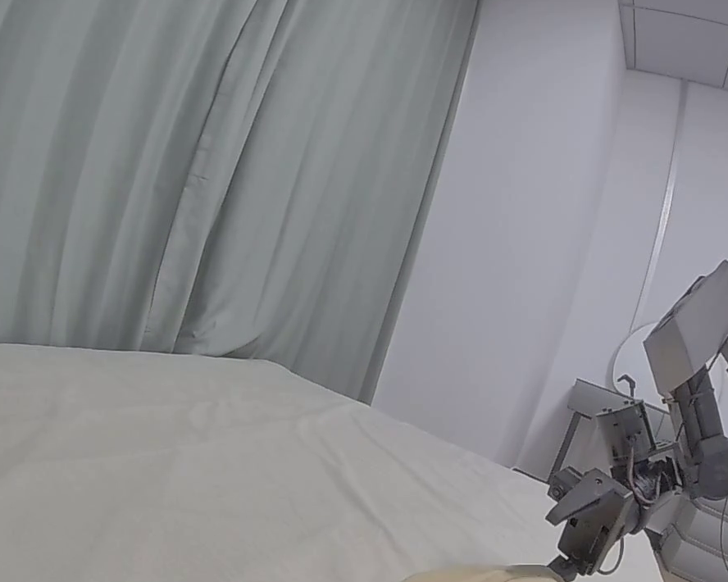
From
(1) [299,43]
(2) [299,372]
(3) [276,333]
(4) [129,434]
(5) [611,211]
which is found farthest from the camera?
(5) [611,211]

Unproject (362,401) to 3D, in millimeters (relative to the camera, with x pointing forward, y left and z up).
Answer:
(2260, 2, -590)

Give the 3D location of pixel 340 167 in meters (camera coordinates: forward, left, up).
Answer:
(1.782, 0.089, 0.506)

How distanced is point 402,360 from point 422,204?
834 mm

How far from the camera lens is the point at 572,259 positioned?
7.255 ft

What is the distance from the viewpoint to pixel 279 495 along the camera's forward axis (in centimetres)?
51.2

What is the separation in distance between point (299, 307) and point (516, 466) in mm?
1711

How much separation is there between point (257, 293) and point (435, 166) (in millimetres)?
1304

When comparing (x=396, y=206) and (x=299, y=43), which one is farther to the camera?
(x=396, y=206)

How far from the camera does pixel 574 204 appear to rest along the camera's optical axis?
207.9 cm

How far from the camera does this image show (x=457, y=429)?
6.790ft

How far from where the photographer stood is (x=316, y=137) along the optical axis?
5.382ft

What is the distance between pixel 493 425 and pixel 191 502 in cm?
185.4

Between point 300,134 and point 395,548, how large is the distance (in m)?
1.450

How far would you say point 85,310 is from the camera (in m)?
1.070

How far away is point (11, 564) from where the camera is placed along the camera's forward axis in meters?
0.218

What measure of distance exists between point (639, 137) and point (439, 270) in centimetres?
172.7

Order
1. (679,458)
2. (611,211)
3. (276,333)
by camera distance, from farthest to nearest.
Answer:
(611,211) > (276,333) > (679,458)

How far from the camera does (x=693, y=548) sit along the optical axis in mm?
1634

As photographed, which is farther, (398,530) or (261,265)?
(261,265)

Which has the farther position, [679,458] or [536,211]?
[536,211]

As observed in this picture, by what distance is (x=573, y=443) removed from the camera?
2.275 m

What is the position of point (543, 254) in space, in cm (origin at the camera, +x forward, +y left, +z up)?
(209.7, -88.2, 20.8)
